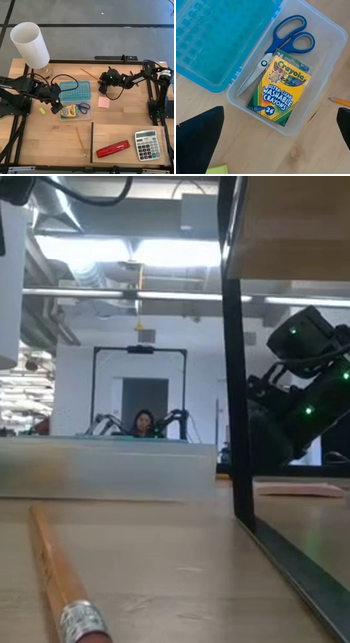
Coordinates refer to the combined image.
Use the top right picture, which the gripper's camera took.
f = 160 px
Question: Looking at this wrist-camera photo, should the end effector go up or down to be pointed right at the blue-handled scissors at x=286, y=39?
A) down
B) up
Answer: B

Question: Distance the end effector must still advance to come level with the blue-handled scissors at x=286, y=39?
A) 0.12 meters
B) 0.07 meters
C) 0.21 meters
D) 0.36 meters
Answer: C

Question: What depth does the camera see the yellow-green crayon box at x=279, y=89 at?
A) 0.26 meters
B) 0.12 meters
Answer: A

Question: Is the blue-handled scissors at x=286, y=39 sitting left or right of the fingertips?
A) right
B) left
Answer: A

